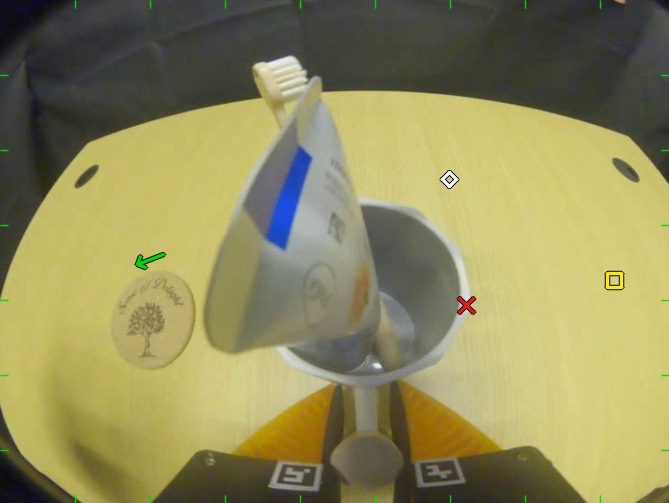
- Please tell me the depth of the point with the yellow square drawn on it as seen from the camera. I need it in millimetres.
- approximately 163 mm
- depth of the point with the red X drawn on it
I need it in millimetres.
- approximately 84 mm
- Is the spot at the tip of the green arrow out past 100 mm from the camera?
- yes
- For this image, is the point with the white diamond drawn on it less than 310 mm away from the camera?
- yes
